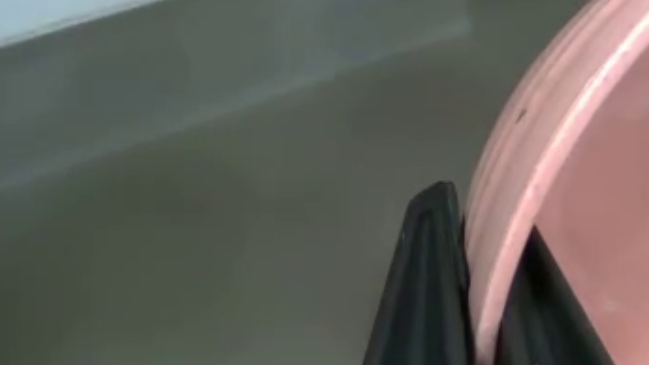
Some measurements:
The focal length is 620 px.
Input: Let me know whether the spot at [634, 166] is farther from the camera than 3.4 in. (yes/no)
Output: Yes
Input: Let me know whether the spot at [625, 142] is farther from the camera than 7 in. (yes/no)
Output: No
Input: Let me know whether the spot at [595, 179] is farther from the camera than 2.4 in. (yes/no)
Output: Yes
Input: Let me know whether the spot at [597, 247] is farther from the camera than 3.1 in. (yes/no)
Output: Yes
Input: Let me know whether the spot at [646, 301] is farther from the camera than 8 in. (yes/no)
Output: No
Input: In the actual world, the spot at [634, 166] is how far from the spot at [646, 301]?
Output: 38 mm
